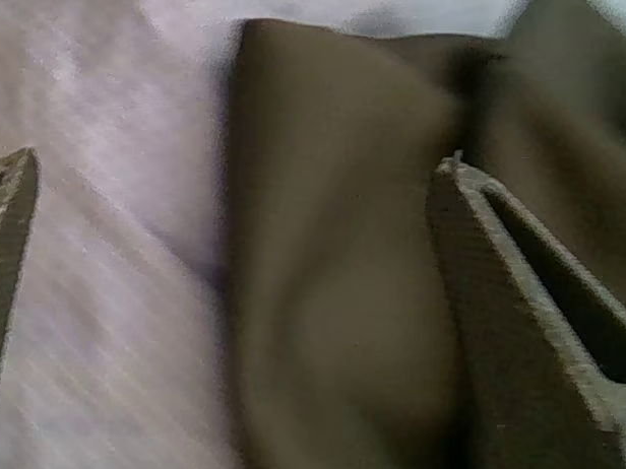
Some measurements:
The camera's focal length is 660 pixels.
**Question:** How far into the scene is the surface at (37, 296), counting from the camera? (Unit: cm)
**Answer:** About 21.3 cm

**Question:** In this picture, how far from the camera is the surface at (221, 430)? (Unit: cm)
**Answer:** About 21.4 cm

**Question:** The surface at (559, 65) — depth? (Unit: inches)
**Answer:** About 10.4 in

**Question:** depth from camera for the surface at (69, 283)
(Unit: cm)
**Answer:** About 21.7 cm

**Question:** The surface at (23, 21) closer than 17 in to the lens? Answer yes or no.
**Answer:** Yes

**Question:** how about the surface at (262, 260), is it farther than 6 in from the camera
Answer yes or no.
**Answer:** Yes

